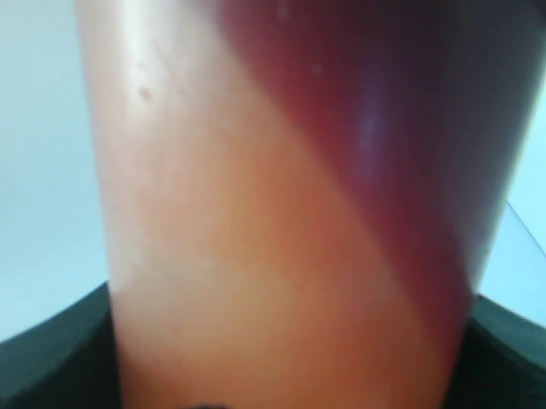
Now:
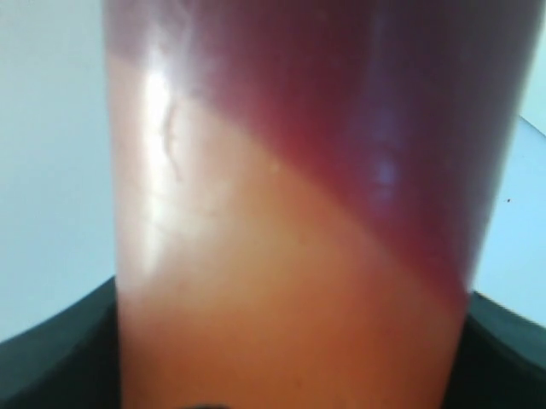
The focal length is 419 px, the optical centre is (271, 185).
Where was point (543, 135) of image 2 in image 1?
[515, 217]
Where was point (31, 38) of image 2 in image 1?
out of view
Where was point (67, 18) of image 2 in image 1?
out of view
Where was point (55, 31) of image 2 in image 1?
out of view
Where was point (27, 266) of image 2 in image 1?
out of view
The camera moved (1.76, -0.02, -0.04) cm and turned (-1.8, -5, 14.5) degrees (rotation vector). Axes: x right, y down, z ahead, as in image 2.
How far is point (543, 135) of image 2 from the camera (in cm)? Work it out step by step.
Match in image 1: (515, 217)
Lens distortion: small
Without the rotation = (515, 217) rotated by (1.8, 5, -14.5) degrees = (565, 135)
Parallax in x = 565 − 543 = 22 px
Pixels from centre = 565 − 271 = 294 px
Depth = (focal length × move right − pixels from centre × move ahead) / parallax = (419 × 1.76 − 294 × (-0.04)) / 22 = (737.44 − (-11.76)) / 22 = 749.2 / 22 = 34.1 cm
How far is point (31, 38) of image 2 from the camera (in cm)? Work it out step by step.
Match in image 1: out of view, so can't triangulate
Depth by eye ≈ 26.0 cm
